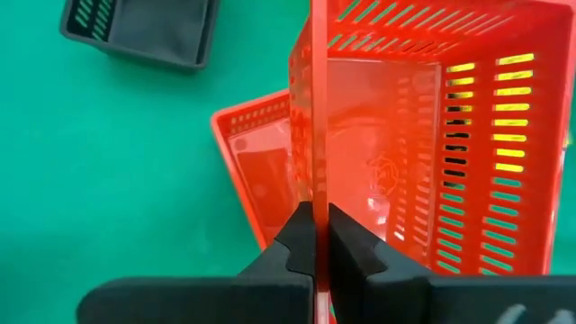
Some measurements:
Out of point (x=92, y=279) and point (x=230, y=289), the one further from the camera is point (x=92, y=279).
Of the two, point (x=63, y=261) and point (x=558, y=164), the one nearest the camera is point (x=558, y=164).
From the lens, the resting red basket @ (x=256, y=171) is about 29.7 centimeters away.
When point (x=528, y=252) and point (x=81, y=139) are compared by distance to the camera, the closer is point (x=528, y=252).
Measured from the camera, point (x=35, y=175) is 25.2 centimeters away.
